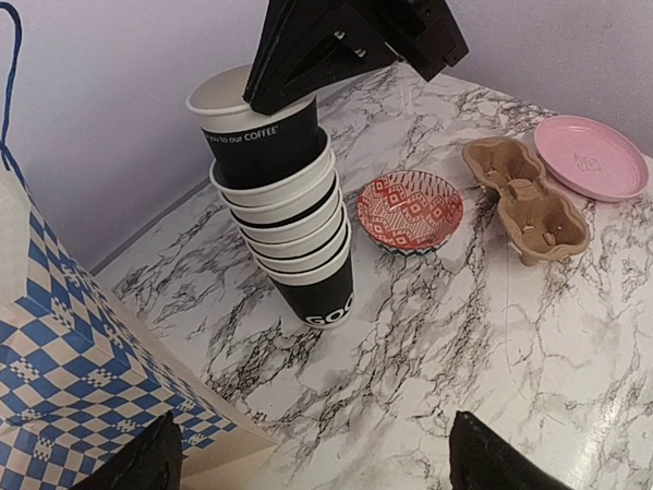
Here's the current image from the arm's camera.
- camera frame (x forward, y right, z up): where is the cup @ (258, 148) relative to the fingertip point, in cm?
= 11.4, -3.1, 10.9
